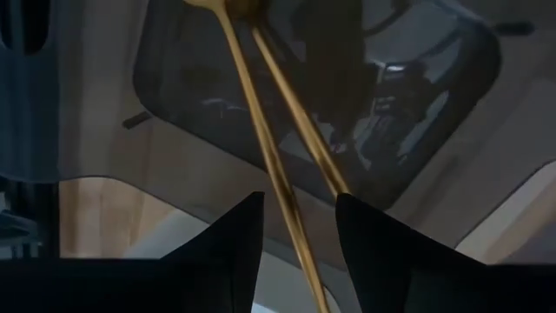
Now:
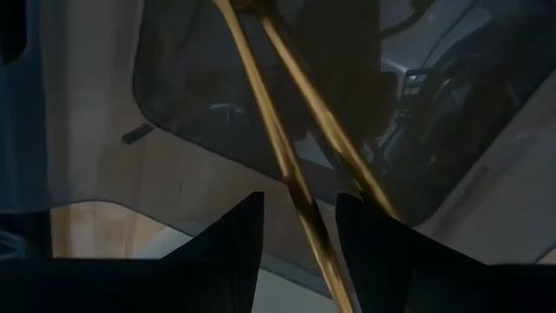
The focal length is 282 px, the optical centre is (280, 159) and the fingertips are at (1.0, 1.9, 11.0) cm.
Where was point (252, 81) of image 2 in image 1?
[243, 83]
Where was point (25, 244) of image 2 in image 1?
[37, 227]
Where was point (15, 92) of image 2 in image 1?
[30, 80]
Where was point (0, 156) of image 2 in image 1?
[16, 137]
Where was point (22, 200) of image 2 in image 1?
[32, 172]
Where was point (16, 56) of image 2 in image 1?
[37, 49]
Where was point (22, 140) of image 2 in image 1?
[35, 122]
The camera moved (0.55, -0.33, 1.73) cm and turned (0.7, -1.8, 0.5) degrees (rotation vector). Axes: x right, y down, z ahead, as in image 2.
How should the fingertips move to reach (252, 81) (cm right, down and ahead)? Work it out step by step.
Same point in image 1: (243, 83)
Lens distortion: small
Corrected for the turn = (243, 83) rotated by (-0.7, 1.8, -0.5) degrees = (251, 87)
Disparity in y = 87 - 81 = 6 px, too small to triangulate
Depth ≈ 13.2 cm
Right of the camera = (x - centre x) · depth / focal length = (252 - 280) · 13.2 / 282 = -1.3 cm
Down from the camera = (y - centre y) · depth / focal length = (81 - 159) · 13.2 / 282 = -3.7 cm
Offset = (right, down, depth) - fingertips = (-1.3, -3.7, 13.2) - (1.0, 1.9, 11.0) = (-2.3, -5.6, 2.2) cm
Between the fingers? no
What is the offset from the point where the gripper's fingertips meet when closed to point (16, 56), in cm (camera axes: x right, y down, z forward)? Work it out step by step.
Same point in image 1: (37, 49)
Lens distortion: small
Corrected for the turn = (37, 49) rotated by (-0.7, 1.8, -0.5) degrees = (52, 58)
Disparity in x = 52 - 16 = 36 px
Pixels from centre = 52 - 280 = -228 px
Depth = (focal length · move right - pixels from centre · move ahead) / disparity = (282 · 0.55 - (-228) · 1.73) / 36 = (155.1 - (-394.44)) / 36 = 549.54 / 36 = 15.3 cm
Right of the camera = (x - centre x) · depth / focal length = (16 - 280) · 15.3 / 282 = -14.3 cm
Down from the camera = (y - centre y) · depth / focal length = (56 - 159) · 15.3 / 282 = -5.6 cm
Offset = (right, down, depth) - fingertips = (-14.3, -5.6, 15.3) - (1.0, 1.9, 11.0) = (-15.3, -7.5, 4.3) cm
Between the fingers? no
